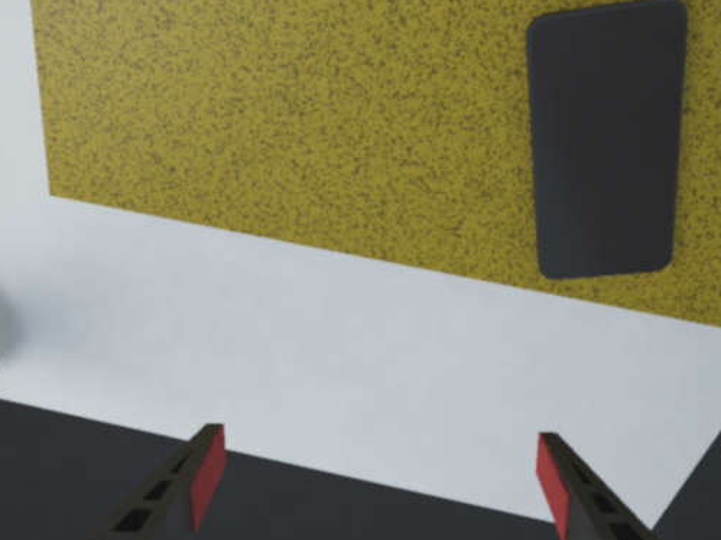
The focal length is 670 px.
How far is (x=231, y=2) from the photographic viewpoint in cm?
33.8

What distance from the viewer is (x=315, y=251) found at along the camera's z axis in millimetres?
420

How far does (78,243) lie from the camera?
438 millimetres

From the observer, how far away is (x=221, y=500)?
1.556 m

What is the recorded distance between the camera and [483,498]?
1.741 ft

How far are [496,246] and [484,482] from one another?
0.215 metres

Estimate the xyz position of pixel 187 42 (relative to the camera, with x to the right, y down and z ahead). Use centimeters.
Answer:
(-9.2, -12.2, 35.3)

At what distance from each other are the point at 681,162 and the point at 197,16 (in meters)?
0.270

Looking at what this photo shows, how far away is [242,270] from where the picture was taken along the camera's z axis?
1.428 feet

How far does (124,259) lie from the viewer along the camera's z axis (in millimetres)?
441

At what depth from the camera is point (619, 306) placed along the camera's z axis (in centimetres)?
41.4

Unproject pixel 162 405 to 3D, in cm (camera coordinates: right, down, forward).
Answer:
(-14.9, 10.1, 51.4)
